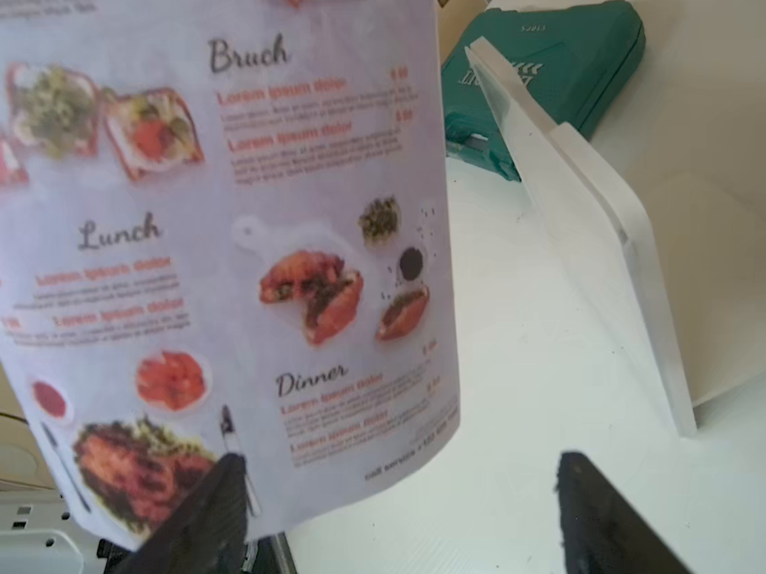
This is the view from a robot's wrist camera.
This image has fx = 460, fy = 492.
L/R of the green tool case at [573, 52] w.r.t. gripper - right
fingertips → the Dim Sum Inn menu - 11cm
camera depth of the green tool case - 45cm
